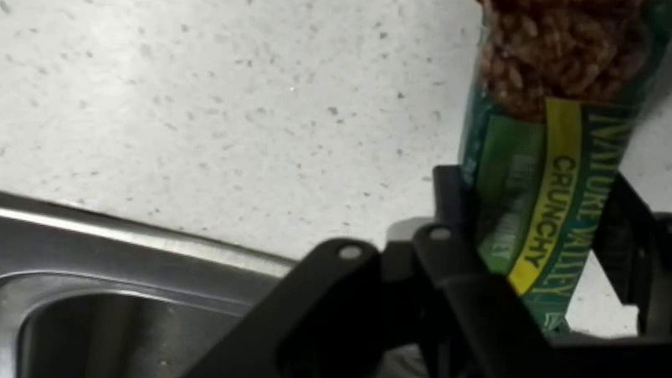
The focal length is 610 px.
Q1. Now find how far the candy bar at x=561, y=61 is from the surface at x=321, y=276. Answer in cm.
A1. 6.5

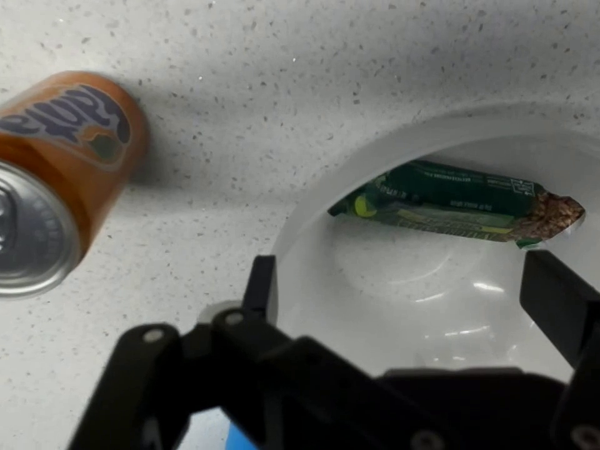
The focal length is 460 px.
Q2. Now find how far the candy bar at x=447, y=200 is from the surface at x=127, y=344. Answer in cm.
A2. 17.2

